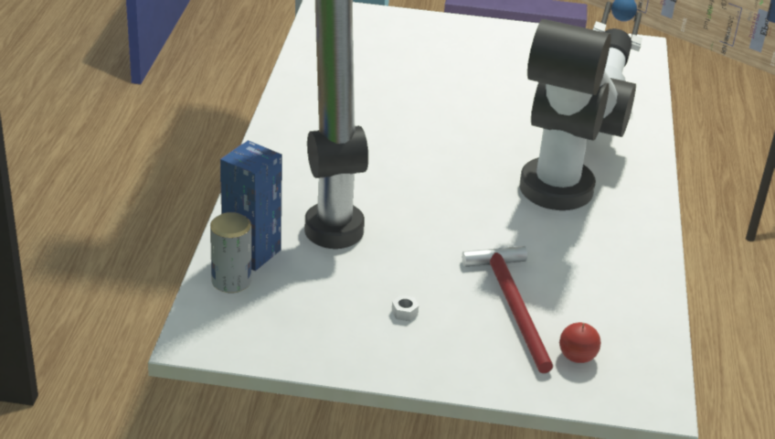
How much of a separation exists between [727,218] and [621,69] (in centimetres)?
158.9

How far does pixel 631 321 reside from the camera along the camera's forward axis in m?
2.15

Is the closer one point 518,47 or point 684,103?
point 518,47

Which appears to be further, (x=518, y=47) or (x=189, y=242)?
(x=189, y=242)

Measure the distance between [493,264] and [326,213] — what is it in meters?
0.30

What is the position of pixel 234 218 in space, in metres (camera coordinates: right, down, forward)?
(-0.248, -0.002, 2.117)

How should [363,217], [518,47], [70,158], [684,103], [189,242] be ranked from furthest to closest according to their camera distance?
[684,103], [70,158], [189,242], [518,47], [363,217]

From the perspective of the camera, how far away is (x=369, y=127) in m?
2.60

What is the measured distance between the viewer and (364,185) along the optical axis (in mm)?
2432

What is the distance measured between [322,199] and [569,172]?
471 mm

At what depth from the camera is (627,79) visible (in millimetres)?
2818

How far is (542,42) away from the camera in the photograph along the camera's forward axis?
7.082 feet

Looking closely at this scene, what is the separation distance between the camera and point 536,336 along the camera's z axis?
2.07m

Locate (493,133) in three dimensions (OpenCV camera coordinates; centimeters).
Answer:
(21.1, -17.2, 260.7)

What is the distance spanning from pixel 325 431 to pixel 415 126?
0.92 m

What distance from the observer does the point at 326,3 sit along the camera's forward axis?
6.809 feet

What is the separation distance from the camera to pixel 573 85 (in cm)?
217.1
